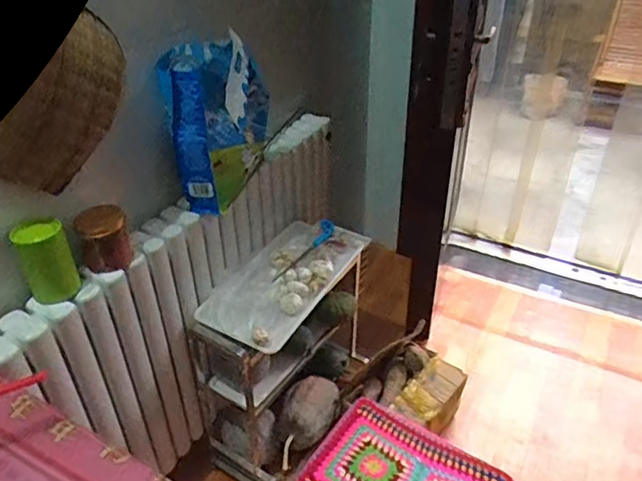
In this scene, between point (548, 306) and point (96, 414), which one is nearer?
point (96, 414)

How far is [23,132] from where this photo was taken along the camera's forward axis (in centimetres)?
88.6

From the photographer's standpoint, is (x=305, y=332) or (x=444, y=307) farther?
(x=444, y=307)

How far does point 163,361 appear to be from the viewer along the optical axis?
127.5 cm

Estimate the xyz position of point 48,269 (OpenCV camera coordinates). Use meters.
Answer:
(-0.488, 0.051, 0.961)

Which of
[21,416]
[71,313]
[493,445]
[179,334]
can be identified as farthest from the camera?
[493,445]

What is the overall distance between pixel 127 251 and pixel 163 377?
0.368m

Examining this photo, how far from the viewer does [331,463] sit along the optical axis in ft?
3.649

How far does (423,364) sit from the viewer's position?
170.0 centimetres

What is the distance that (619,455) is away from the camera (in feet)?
5.319

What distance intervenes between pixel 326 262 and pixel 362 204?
1.299 meters

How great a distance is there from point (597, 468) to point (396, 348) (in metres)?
0.676

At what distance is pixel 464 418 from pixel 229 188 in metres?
1.066

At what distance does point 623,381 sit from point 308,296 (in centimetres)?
123.2

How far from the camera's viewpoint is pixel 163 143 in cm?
114.7

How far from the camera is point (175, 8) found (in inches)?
44.60

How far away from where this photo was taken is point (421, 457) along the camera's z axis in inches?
44.06

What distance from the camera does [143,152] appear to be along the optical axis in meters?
1.138

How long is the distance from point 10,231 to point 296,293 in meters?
0.635

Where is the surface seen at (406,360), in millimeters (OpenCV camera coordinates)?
(273, 383, 1710)

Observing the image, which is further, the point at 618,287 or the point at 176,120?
the point at 618,287

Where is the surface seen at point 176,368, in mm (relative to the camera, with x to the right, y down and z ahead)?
(-358, 317, 1331)

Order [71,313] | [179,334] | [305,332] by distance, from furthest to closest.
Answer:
[305,332] > [179,334] > [71,313]
